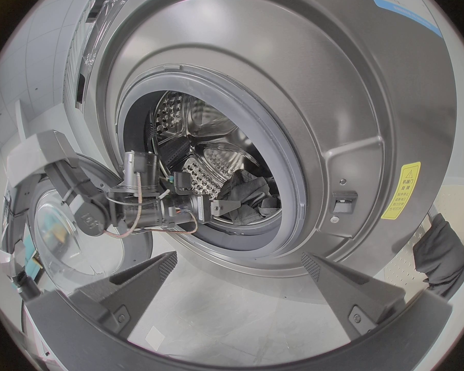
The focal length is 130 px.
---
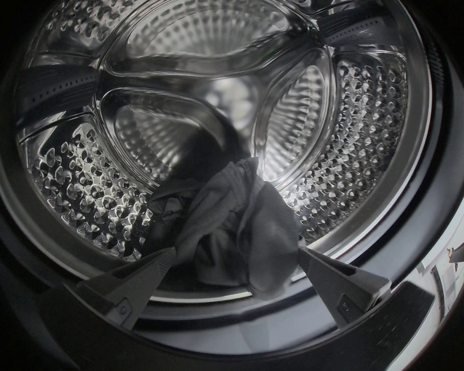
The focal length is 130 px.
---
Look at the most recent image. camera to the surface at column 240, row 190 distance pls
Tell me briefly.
Approximately 116 mm.
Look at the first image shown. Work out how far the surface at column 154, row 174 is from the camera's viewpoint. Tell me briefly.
188 mm, roughly.
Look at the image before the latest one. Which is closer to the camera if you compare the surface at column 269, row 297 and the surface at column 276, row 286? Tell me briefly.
The surface at column 276, row 286, it seems.
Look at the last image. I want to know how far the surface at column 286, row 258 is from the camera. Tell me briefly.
Looks like 88 mm.
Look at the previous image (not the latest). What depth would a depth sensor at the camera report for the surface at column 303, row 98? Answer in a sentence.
The depth is 66 mm.
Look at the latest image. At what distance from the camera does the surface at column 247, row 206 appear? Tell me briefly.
Around 109 mm.
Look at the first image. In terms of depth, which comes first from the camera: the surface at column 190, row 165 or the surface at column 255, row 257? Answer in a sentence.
The surface at column 255, row 257 is in front.
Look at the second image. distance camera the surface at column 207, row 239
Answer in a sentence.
It's roughly 112 mm from the lens.
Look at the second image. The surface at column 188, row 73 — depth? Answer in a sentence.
Its depth is about 148 mm.
